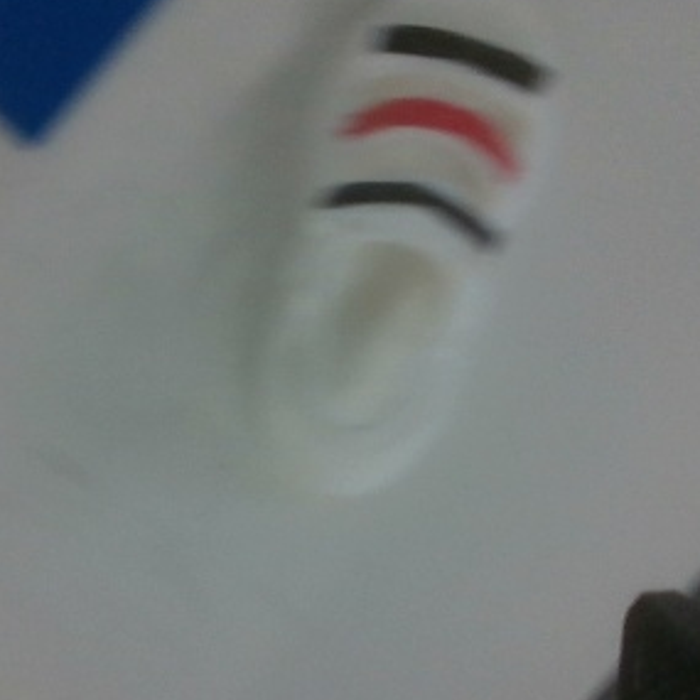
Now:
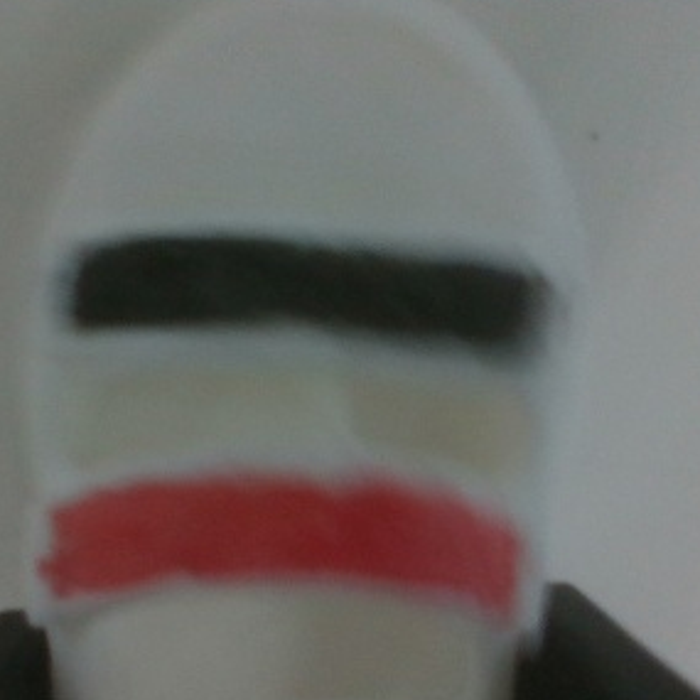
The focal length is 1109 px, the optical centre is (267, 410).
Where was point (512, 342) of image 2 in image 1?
[531, 96]
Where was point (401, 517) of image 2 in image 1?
[487, 139]
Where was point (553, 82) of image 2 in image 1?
[551, 31]
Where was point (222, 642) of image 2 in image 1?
[419, 169]
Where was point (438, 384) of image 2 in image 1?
[503, 103]
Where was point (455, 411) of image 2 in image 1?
[509, 114]
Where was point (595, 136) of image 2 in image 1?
[567, 54]
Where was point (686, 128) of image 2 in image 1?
[604, 54]
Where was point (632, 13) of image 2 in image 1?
[584, 7]
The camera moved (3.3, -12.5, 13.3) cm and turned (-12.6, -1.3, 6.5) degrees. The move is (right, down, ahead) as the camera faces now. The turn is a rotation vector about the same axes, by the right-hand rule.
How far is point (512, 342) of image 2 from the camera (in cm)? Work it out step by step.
Match in image 1: (531, 96)
Lens distortion: small
With the camera's turn undone = (531, 96) rotated by (12.6, 1.3, -6.5) degrees = (529, -226)
Disparity in y = -226 - 342 = -568 px
Pixels from centre = -226 - 410 = -636 px
Depth = (focal length * move down - pixels from centre * move ahead) / disparity = (1109 * (-12.5) - (-636) * 13.3) / (-568) = (-13862.5 - (-8458.8)) / (-568) = -5403.7 / (-568) = 9.5 cm
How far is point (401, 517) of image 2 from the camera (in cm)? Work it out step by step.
Match in image 1: (487, 139)
Lens distortion: small
With the camera's turn undone = (487, 139) rotated by (12.6, 1.3, -6.5) degrees = (484, -168)
Disparity in y = -168 - 517 = -685 px
Pixels from centre = -168 - 410 = -578 px
Depth = (focal length * move down - pixels from centre * move ahead) / disparity = (1109 * (-12.5) - (-578) * 13.3) / (-685) = (-13862.5 - (-7687.4)) / (-685) = -6175.1 / (-685) = 9.0 cm
